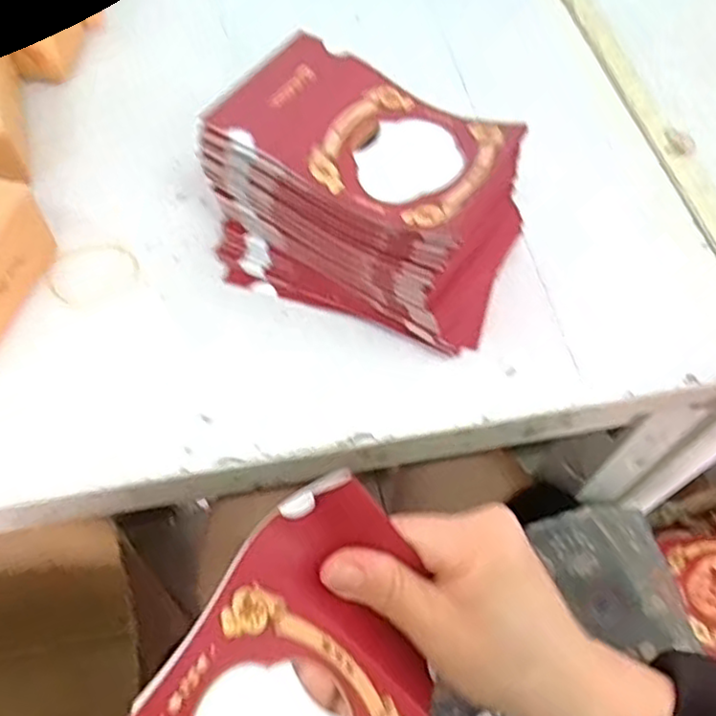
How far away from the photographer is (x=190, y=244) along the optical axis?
413 mm

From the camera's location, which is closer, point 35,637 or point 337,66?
point 337,66

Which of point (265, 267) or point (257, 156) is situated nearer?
point (257, 156)

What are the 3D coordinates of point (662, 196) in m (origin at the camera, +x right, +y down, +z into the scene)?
(0.204, -0.108, 0.465)

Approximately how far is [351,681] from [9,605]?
93.1 centimetres

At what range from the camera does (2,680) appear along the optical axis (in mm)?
963

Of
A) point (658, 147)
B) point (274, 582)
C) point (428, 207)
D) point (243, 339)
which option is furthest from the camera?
point (658, 147)

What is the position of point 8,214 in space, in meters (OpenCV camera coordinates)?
(-0.179, -0.073, 0.356)

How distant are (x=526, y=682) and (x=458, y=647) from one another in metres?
0.029

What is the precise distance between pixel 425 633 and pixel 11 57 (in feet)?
1.464

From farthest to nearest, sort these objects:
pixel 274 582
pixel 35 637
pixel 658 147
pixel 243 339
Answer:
pixel 35 637
pixel 658 147
pixel 243 339
pixel 274 582

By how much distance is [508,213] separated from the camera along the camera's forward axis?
1.325ft

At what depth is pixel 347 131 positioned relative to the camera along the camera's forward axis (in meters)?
0.380

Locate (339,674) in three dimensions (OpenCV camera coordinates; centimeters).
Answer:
(-0.7, 11.1, 24.4)

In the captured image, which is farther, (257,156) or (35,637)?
(35,637)

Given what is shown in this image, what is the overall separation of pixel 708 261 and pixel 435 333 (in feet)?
0.631

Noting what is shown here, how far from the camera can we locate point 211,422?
356 millimetres

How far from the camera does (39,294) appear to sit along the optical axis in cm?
38.9

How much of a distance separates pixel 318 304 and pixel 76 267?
0.465 feet

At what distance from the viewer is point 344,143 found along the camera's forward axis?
1.231ft

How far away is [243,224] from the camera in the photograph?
40.7 cm

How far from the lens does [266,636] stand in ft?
0.767

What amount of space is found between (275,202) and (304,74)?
0.255 feet
